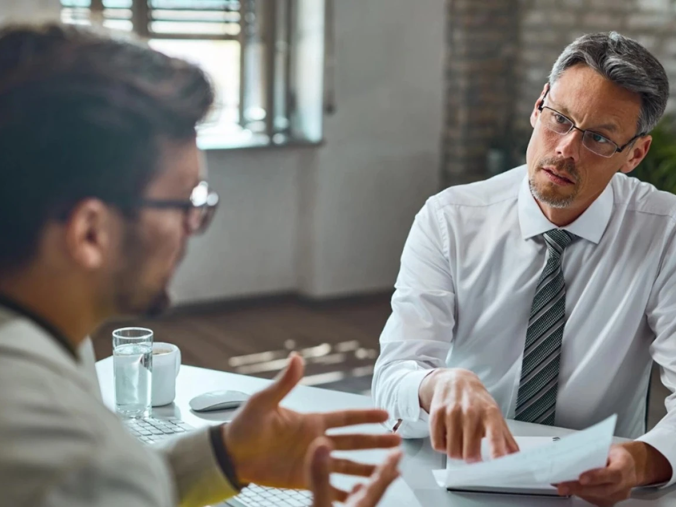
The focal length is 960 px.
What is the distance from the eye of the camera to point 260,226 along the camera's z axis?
4.70 metres

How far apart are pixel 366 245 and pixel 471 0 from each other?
134cm

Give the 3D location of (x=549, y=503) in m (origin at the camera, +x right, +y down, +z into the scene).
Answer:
(0.29, 0.34, 1.29)

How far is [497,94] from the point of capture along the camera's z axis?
500cm

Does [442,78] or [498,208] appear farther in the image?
[442,78]

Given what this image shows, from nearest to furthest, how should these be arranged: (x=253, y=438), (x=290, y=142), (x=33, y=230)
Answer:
(x=33, y=230) < (x=253, y=438) < (x=290, y=142)

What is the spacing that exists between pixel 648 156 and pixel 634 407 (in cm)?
240

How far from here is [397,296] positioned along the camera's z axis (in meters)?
1.81

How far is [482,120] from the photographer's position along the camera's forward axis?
499 centimetres

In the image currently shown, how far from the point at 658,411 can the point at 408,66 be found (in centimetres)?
217

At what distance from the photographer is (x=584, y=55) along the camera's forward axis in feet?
5.66

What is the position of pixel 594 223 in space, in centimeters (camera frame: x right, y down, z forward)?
(49, -6, 182)

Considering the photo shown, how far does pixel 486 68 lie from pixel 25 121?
4.38m

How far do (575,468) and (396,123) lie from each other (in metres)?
3.75

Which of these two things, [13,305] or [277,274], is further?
[277,274]

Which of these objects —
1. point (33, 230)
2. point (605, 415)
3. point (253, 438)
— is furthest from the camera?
point (605, 415)

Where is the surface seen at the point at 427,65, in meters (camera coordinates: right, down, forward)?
(0.46, -0.96, 4.85)

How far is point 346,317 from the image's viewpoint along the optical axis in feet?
15.1

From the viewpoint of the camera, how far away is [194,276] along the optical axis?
4554 mm

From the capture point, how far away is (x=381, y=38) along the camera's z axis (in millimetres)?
4687

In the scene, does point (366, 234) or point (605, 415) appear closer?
point (605, 415)

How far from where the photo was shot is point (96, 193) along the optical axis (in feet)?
2.62

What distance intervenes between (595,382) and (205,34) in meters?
3.11
